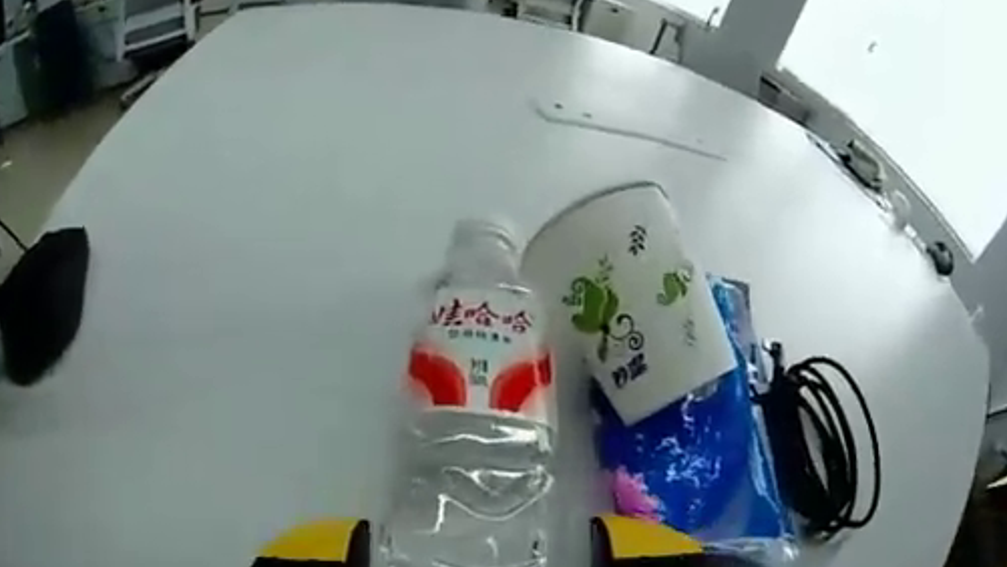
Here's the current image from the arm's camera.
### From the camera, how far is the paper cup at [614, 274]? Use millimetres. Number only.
144

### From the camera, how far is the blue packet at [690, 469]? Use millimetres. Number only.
152

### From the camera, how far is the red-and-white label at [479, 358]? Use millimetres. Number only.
125

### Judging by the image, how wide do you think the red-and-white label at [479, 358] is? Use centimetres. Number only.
4.1

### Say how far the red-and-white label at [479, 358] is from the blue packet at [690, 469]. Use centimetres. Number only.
10.1

